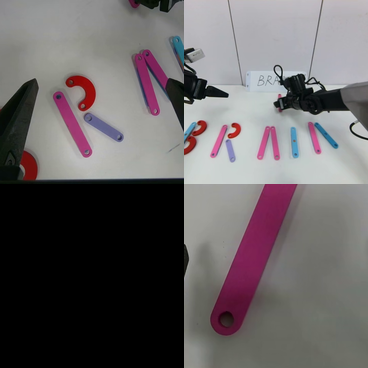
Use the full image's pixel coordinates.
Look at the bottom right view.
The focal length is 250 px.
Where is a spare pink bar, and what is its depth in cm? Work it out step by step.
Location: (259, 235)
Endpoints: (245, 230), (274, 242)
Apparent size = sqrt((274 - 245)**2 + (242 - 230)**2) = 31 px
Physical size ~ 1.9 cm
Depth = focal length * physical size / apparent size = 250 * 1.9 / 31 = 15.3 cm
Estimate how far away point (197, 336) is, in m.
0.144
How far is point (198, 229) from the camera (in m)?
0.157
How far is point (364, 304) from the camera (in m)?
0.146
